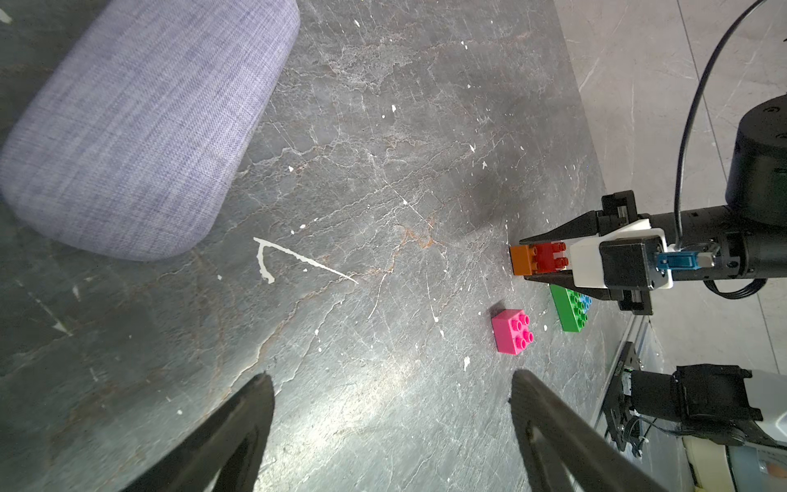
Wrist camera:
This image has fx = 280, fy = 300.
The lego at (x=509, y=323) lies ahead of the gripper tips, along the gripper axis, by 13.5cm.
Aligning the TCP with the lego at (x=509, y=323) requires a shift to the right.
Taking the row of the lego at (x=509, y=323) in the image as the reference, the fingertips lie below it.
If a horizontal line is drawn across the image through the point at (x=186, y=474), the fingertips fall above it.
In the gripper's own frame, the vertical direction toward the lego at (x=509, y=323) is down.
